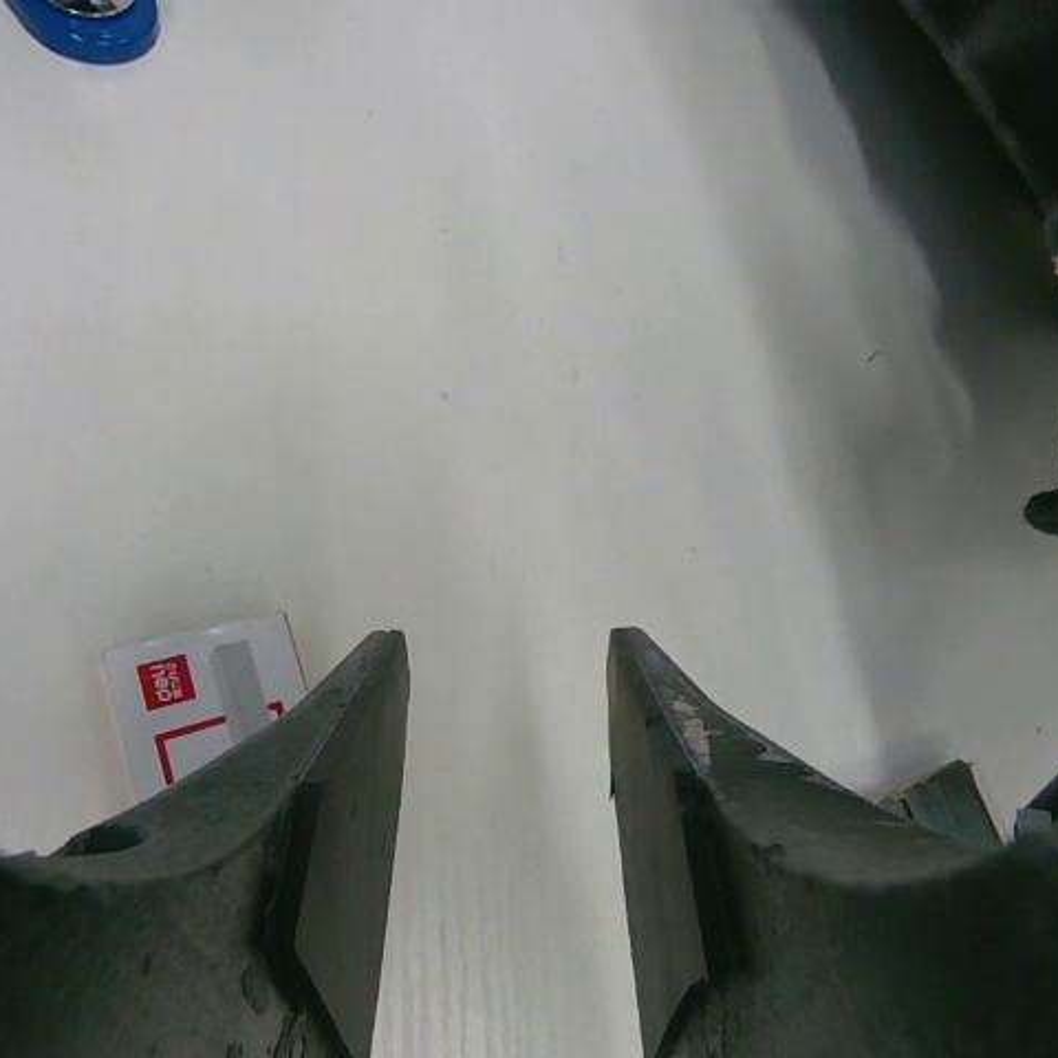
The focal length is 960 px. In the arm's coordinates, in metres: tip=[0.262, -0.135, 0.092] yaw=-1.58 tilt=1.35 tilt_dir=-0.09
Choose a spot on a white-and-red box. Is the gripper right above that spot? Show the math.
White-and-red box: at (203, 684)
Where the gripper would land: (379, 762)
Gap right in the picture ~ -0.041 m
Gap up in the picture ~ 0.011 m
Picture right, in the arm's axes = (cos(yaw), sin(yaw)) = (cos(-1.58), sin(-1.58)) = (-0.009, -1.000)
Picture up, in the arm's axes = (-sin(yaw), cos(yaw)) = (1.000, -0.009)
Move = gap right * picture right + gap up * picture up = -0.041 * (-0.009, -1.000) + 0.011 * (1.000, -0.009) = (0.011, 0.041) m
Target = tip + move = (0.262, -0.135) + (0.011, 0.041) = (0.273, -0.094) m
Distance to move = sqrt(0.011**2 + 0.041**2) = 0.042 m
Lined up (within 0.02 m)? 0.042 >= 0.02, so no
